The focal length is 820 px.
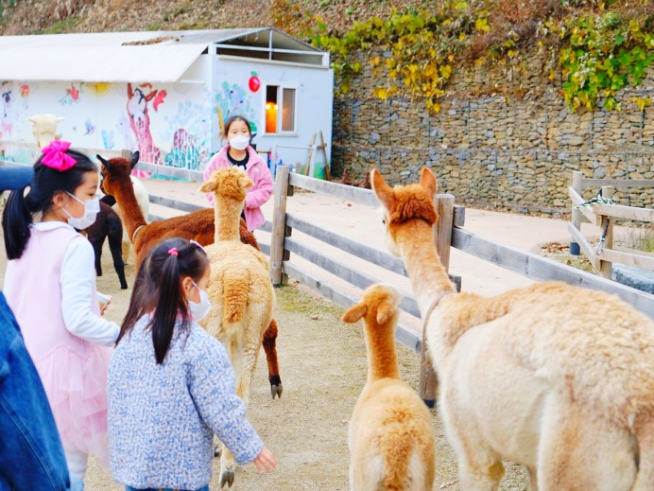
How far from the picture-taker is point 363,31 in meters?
22.5

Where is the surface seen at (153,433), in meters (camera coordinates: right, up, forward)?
(-0.60, -0.65, 2.85)

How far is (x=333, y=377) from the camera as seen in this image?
21.7 feet

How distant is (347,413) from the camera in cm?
580

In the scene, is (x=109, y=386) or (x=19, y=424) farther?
(x=109, y=386)

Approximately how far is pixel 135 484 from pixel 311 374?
153 inches

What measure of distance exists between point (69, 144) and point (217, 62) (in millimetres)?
16493

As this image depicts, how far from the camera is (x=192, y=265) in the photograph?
294cm

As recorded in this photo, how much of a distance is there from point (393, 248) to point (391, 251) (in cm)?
3

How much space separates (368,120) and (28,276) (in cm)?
1937

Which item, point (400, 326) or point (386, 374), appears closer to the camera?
point (386, 374)

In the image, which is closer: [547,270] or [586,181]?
[547,270]

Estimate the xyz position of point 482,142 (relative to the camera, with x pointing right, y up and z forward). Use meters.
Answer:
(3.73, 2.47, 19.58)

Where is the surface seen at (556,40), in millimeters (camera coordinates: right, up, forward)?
(5126, 4587, 18225)

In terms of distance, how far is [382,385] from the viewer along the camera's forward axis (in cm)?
373

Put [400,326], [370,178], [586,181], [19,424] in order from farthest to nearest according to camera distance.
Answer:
[586,181]
[400,326]
[370,178]
[19,424]

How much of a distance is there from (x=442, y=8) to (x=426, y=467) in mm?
19859

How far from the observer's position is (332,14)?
25.9 metres

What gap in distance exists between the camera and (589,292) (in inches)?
112

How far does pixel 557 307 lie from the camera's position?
2.80 meters

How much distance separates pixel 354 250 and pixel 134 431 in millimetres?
5254

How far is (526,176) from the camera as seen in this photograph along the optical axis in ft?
61.0

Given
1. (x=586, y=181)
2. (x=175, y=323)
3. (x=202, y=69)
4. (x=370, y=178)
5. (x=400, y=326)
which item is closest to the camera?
(x=175, y=323)
